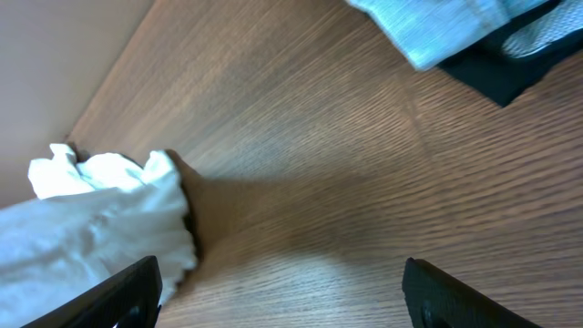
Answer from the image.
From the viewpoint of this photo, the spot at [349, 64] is 20.4 centimetres away.
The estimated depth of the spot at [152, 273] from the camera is 8.8 centimetres.
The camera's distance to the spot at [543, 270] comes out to 13.4 centimetres.
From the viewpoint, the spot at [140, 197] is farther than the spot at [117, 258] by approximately 4.2 centimetres.
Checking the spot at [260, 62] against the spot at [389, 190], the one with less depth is the spot at [389, 190].
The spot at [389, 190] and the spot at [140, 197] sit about 23.0 centimetres from each other.
